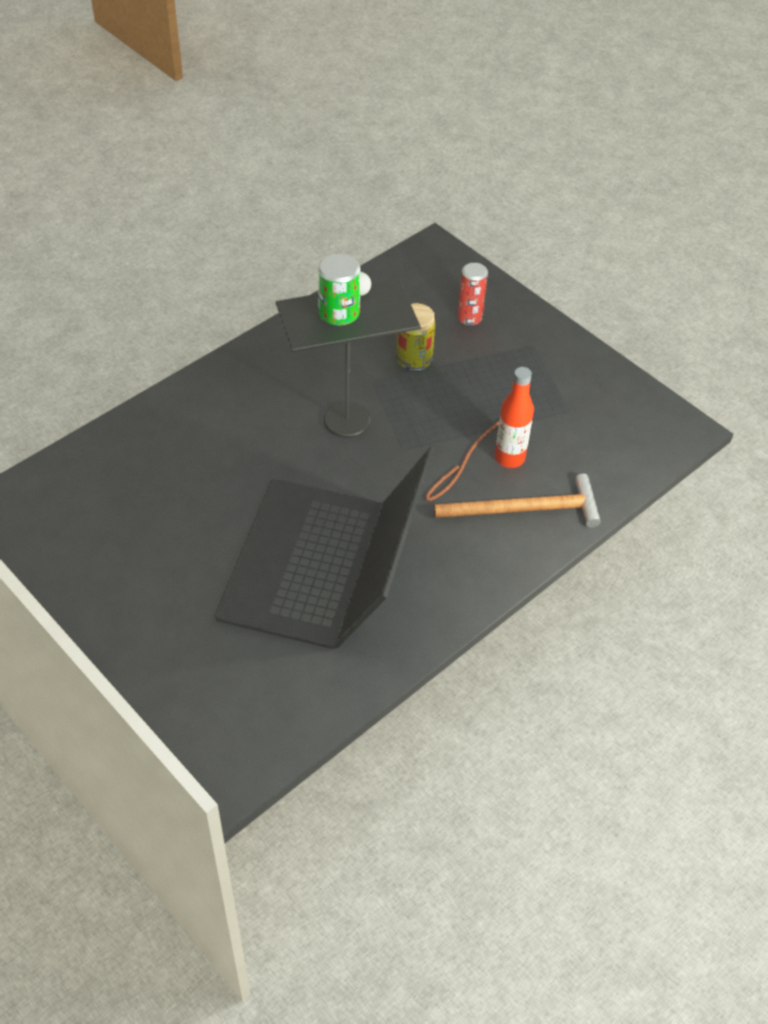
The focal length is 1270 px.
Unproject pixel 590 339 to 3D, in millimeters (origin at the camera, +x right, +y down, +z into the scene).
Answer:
(440, -367, 2694)

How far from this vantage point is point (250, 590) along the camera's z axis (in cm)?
225.5

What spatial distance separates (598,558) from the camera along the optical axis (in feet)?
10.654

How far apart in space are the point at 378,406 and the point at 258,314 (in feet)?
4.352

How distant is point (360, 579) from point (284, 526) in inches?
7.84

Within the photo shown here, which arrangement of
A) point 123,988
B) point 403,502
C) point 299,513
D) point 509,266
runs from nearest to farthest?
point 403,502 < point 299,513 < point 123,988 < point 509,266

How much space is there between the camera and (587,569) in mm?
3225

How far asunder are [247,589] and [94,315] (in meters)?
1.773

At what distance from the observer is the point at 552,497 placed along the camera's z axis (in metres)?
2.389

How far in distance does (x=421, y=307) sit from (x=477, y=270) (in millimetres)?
159

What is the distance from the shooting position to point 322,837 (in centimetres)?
275.8

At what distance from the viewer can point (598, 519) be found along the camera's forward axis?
7.747ft

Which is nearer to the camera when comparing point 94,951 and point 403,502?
point 403,502

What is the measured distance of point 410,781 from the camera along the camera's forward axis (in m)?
2.846

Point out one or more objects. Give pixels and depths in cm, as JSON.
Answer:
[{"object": "bottle", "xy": [515, 422], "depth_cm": 236.4}]

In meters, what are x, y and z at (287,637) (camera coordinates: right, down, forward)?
(-0.168, 0.219, 2.205)

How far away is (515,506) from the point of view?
2378mm

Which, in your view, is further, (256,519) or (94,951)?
(94,951)
